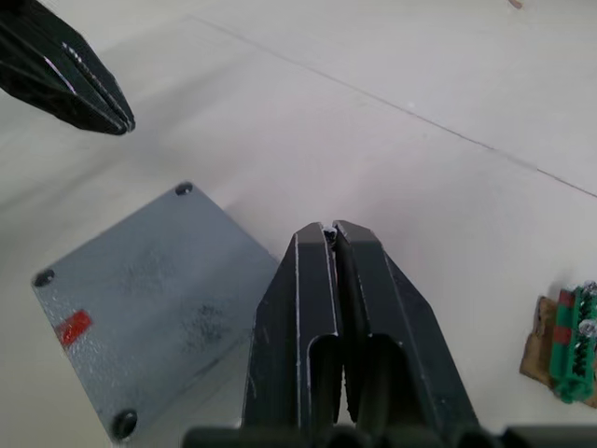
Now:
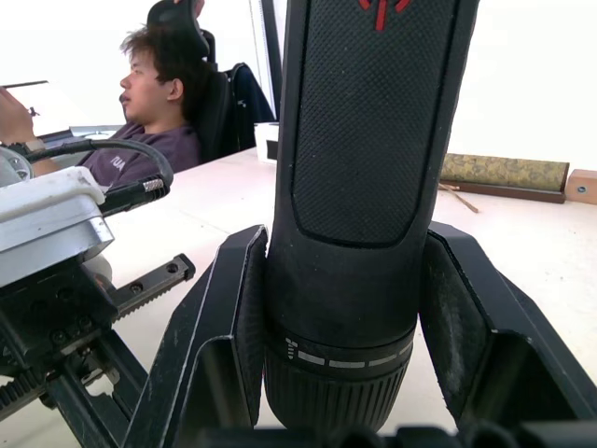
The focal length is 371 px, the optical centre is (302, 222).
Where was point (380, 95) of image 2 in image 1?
moved
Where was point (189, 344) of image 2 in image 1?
on the gripper
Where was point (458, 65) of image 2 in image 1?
moved
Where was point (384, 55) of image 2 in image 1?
moved
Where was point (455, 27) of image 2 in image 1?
moved
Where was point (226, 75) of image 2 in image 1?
out of view
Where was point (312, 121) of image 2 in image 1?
moved
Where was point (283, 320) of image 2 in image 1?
moved
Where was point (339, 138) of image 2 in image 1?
moved
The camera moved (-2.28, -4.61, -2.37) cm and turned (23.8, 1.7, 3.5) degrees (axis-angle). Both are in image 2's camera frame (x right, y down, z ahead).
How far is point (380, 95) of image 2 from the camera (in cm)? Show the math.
Same point in image 1: it moved, so can't triangulate
Estimated depth: about 6.5 cm
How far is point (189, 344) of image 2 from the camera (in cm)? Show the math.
Same point in image 1: it moves with the camera, so can't triangulate
Estimated depth: about 5.9 cm
